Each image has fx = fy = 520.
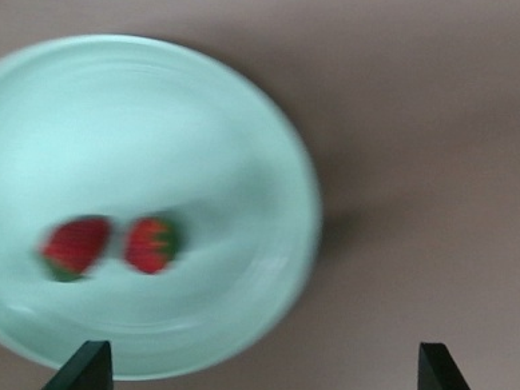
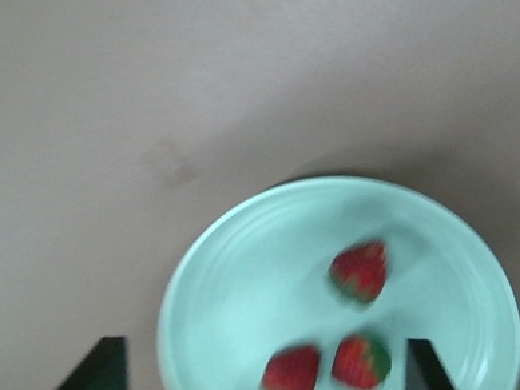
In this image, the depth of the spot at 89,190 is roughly 307 mm.
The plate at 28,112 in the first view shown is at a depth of 271 mm.
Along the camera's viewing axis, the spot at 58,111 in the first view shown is 273 mm out.
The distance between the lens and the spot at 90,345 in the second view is 333 mm.
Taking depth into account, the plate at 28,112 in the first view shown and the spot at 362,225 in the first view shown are 195 mm apart.
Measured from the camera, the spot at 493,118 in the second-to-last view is 291 mm away.
